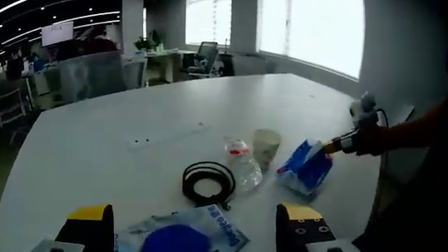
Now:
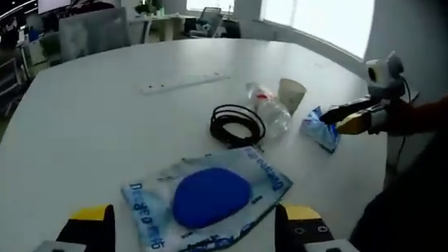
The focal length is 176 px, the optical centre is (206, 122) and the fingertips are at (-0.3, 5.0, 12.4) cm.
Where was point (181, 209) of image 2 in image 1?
out of view
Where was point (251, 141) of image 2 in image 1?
[217, 199]
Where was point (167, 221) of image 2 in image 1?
out of view
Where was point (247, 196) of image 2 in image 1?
[205, 250]
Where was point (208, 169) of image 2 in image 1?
[173, 226]
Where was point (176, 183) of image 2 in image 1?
[145, 236]
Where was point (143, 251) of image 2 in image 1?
out of view
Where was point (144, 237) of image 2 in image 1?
out of view
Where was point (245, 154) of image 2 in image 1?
[208, 213]
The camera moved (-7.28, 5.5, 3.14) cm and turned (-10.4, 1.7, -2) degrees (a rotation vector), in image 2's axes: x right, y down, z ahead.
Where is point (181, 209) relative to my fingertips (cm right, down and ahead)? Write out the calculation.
In image 1: out of view, so can't triangulate
Estimated depth ≈ 20.5 cm
Right of the camera ≈ -3.1 cm
Down from the camera ≈ 11.2 cm
From the fingertips = (right, down, depth) - fingertips = (-3.1, 11.2, 20.5) - (-0.3, 5.0, 12.4) = (-2.8, 6.2, 8.1) cm
Is that point where the fingertips would close? no
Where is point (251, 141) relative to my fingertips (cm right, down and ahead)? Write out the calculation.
In image 1: (217, 199)
Lens distortion: small
With the camera's turn undone = (217, 199) rotated by (10.4, -1.7, 2) degrees = (209, 164)
Disparity in x = 209 - 251 = -42 px
Pixels from centre = 209 - 206 = 3 px
Depth = (focal length · move right - pixels from centre · move ahead) / disparity = (176 · (-7.28) - 3 · 3.14) / (-42) = (-1281.28 - 9.42) / (-42) = -1290.7 / (-42) = 30.7 cm
Right of the camera ≈ 8.2 cm
Down from the camera ≈ 3.4 cm
From the fingertips = (right, down, depth) - fingertips = (8.2, 3.4, 30.7) - (-0.3, 5.0, 12.4) = (8.5, -1.6, 18.3) cm
Is that point where the fingertips would close? no
